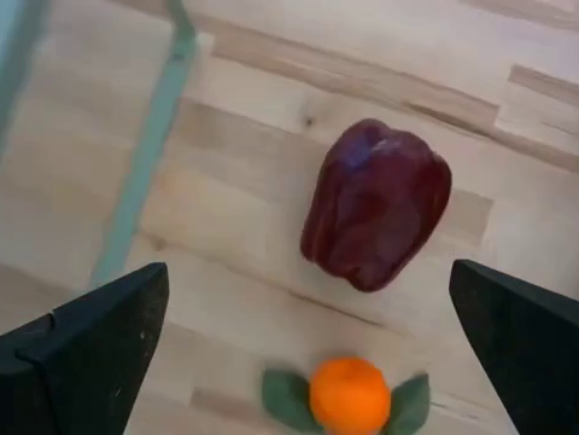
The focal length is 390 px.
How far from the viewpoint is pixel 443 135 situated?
24.5 centimetres

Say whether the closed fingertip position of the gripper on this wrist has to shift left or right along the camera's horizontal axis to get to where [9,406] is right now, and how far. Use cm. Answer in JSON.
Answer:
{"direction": "left", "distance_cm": 4.5}

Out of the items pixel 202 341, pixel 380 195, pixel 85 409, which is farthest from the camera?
pixel 202 341

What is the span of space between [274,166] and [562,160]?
0.179 m

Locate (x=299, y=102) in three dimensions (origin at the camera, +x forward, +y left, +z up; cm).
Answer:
(24.5, -0.6, 7.2)

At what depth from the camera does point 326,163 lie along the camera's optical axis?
19.8cm

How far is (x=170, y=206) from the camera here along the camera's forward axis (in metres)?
0.242

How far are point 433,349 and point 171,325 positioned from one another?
16.0 cm

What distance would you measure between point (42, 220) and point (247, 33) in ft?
0.570

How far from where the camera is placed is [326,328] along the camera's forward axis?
0.240 meters

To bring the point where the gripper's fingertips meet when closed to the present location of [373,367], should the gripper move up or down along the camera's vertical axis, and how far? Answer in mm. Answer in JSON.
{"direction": "down", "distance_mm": 65}

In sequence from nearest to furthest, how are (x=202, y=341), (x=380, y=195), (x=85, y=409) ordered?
(x=85, y=409) < (x=380, y=195) < (x=202, y=341)

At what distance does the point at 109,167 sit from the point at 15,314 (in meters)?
0.108

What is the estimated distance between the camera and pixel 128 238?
0.241 m

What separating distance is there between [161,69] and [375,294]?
193 millimetres

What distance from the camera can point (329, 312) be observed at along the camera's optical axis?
24.0 cm

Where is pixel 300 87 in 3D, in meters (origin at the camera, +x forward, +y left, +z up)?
(0.245, -0.007, 0.081)

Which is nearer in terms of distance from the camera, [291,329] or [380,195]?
[380,195]

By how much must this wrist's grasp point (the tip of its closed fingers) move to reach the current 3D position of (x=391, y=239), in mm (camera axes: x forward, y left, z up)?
(75, -39, 7)

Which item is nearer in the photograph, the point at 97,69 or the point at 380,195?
the point at 380,195

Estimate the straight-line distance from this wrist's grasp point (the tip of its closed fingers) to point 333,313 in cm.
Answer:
13.8

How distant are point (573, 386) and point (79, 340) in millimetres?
88

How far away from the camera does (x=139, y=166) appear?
0.242 metres

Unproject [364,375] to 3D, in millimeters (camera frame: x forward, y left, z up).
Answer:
(210, -40, -84)

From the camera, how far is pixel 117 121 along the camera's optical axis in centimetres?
24.3

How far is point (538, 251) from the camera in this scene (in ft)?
0.795
